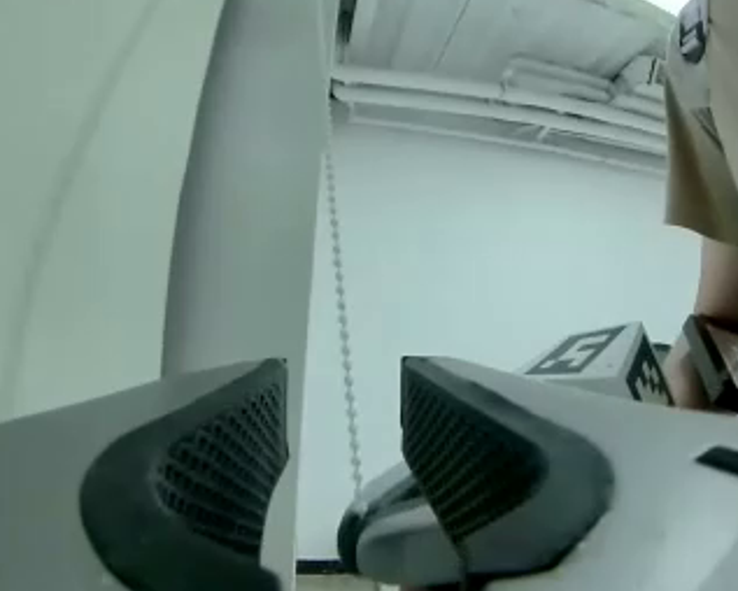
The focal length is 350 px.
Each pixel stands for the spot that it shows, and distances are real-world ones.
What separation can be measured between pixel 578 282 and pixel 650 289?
2.449 ft

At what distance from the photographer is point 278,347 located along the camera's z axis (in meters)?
0.298

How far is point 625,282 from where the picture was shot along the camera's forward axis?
7.496 ft

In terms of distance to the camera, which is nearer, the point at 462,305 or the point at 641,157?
the point at 462,305

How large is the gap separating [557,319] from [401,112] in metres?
1.619

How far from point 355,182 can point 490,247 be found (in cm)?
89.7

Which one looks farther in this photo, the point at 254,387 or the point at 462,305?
the point at 462,305

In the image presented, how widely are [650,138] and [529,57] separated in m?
1.202

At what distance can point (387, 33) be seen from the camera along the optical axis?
165.8 centimetres

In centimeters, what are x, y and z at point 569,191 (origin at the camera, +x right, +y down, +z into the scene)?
(143.0, -66.1, 226.1)

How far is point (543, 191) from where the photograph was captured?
2.211m

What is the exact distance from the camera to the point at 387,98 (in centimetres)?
171.2

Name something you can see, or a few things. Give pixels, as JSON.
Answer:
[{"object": "chain", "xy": [338, 271]}]

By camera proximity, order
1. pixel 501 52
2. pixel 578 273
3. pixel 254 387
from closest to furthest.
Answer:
pixel 254 387 < pixel 501 52 < pixel 578 273

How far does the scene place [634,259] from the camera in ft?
7.634

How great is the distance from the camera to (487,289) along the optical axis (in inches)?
80.63

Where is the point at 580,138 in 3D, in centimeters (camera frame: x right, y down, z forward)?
(162.0, -108.2, 226.2)

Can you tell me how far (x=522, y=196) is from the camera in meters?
2.170
